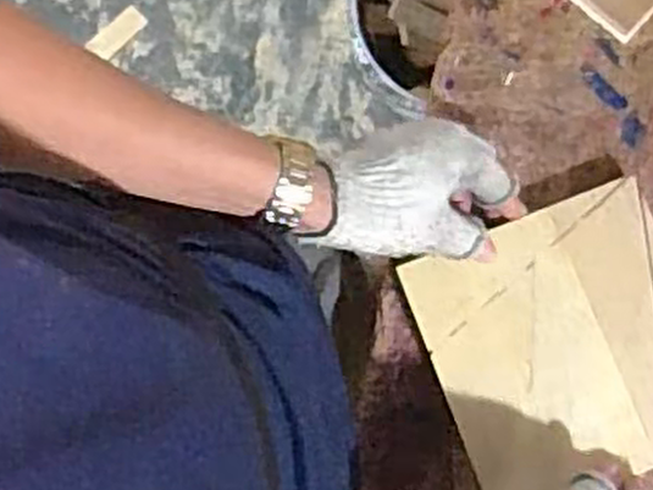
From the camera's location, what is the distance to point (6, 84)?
0.436 metres

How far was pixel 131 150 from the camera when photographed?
47.0cm

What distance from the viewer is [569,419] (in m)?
0.553

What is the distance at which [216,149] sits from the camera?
1.577 ft

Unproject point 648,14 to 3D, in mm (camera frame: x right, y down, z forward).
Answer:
(213, -153, 591)

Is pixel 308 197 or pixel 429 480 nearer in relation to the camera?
pixel 308 197

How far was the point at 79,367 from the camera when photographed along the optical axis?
1.054 feet

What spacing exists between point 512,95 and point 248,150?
21.3 centimetres

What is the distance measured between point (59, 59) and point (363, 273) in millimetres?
368

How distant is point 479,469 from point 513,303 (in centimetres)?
10.5

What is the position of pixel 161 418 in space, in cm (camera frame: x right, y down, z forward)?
(-6.0, 6.4, 34.9)

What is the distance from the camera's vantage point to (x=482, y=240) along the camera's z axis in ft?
1.816

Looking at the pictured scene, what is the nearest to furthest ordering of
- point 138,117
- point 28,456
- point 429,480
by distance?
1. point 28,456
2. point 138,117
3. point 429,480

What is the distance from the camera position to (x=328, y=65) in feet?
4.627

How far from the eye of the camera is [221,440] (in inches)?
15.38

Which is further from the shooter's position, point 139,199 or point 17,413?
point 139,199

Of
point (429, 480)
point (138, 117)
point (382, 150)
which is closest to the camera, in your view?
point (138, 117)

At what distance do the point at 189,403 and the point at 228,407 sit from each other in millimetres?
36

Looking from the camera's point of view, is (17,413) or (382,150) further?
(382,150)

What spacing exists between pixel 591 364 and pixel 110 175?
11.95 inches

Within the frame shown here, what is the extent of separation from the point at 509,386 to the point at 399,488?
94mm

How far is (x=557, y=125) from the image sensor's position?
601 millimetres

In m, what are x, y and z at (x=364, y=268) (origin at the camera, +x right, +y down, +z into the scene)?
(0.032, 0.019, 0.764)
